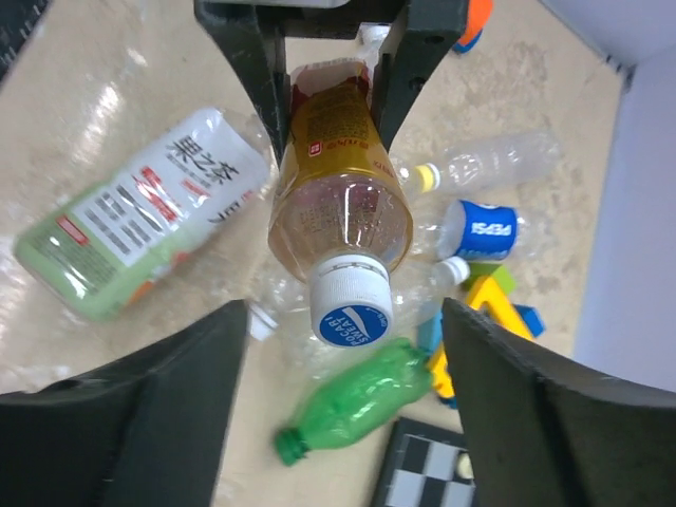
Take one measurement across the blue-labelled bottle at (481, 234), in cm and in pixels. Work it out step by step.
Actual span ≈ 6.5 cm
Opposite edges: (481, 260), (482, 204)
Span in pixels = √((482 - 481)² + (260 - 204)²) = 56 px
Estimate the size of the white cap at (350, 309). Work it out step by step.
Actual span ≈ 3.4 cm
Opposite edges: (346, 254), (354, 346)
Span in pixels = √((354 - 346)² + (346 - 254)²) = 92 px
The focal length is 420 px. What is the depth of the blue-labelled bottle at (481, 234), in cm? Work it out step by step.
Depth = focal length · actual span / span in pixels = 420 · 6.5 / 56 = 48.8 cm
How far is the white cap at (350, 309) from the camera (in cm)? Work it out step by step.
Depth = focal length · actual span / span in pixels = 420 · 3.4 / 92 = 15.5 cm
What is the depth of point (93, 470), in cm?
6.3
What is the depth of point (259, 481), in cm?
38.3
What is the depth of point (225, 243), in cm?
38.5
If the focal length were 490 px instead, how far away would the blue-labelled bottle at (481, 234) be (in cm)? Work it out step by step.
Depth = focal length · actual span / span in pixels = 490 · 6.5 / 56 = 56.9 cm
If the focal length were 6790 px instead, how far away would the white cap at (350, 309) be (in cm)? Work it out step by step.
Depth = focal length · actual span / span in pixels = 6790 · 3.4 / 92 = 250.9 cm
